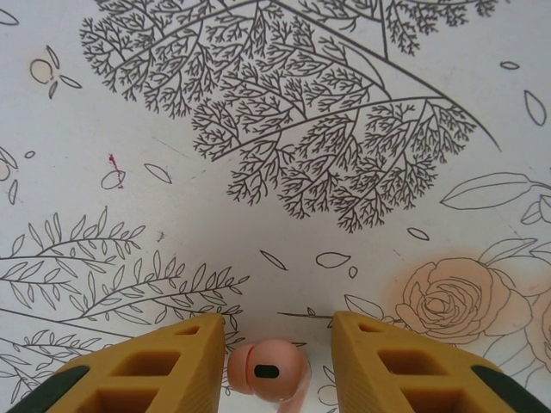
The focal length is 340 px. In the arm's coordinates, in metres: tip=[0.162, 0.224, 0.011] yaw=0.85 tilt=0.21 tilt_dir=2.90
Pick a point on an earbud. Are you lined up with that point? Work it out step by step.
Earbud: pixel (270, 369)
Spot straight below the gripper: (278, 329)
Error right in the picture ≈ -0.002 m
Error up in the picture ≈ -0.006 m
Picture right, in the arm's axes = (cos(yaw), sin(yaw)) = (cos(0.85), sin(0.85)) = (0.660, 0.751)
Picture up, in the arm's axes = (-sin(yaw), cos(yaw)) = (-0.751, 0.660)
Move = error right · picture right + error up · picture up = -0.002 · (0.660, 0.751) + (-0.006) · (-0.751, 0.660) = (0.003, -0.005) m
New position = tip + move = (0.162, 0.224) + (0.003, -0.005) = (0.165, 0.219) m
Distance to move = √(0.003² + (-0.005)²) = 0.006 m
Lined up (within 0.02 m)? 0.006 < 0.02, so yes
